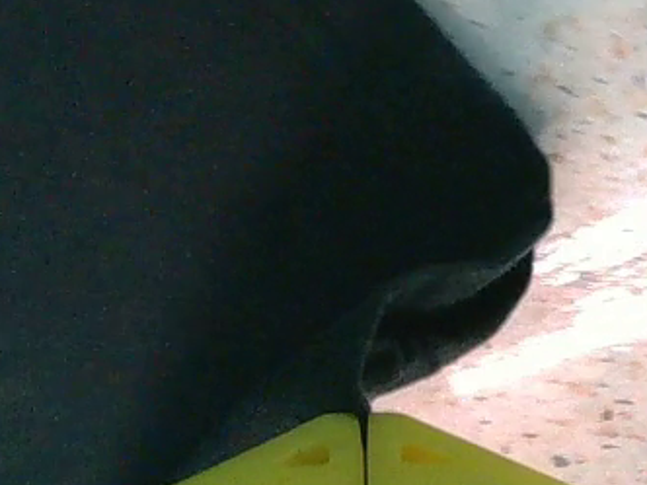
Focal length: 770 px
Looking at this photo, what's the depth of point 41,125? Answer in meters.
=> 0.166
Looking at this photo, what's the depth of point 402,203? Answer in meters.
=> 0.143
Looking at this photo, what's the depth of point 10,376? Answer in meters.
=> 0.220
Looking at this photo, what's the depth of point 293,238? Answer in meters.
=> 0.157
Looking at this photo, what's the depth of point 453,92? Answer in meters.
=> 0.129
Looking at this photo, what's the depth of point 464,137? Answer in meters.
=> 0.132
